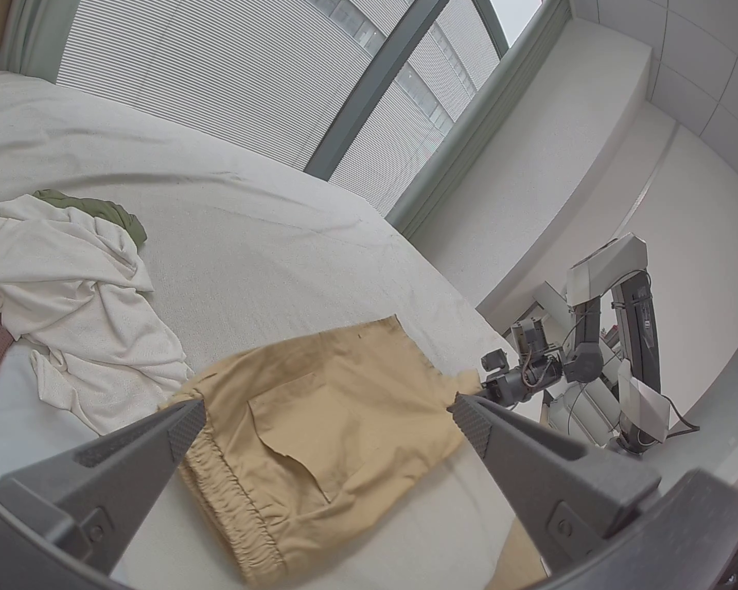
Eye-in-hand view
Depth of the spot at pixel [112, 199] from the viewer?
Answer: 27.7 centimeters
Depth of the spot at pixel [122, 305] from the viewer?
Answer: 17.9 centimeters
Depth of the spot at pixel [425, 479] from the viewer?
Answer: 32.4 centimeters
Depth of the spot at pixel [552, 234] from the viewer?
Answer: 185.9 centimeters
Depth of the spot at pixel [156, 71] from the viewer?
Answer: 58.8 centimeters
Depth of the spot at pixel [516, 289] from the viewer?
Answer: 226.6 centimeters
